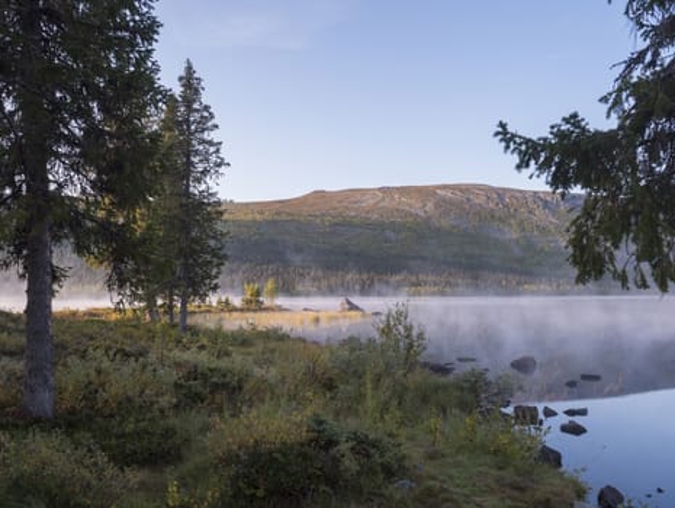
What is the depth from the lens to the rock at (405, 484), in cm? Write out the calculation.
Edges: (394, 484), (414, 485)
Physical span across the line of sight ~ 26.7 cm
Span in the image = sqrt((414 - 394)**2 + (485 - 484)**2) = 20 px
Focal length ~ 510 px
Depth = focal length * physical span / span in the image = 510 * 26.7 / 20 = 680.9 cm
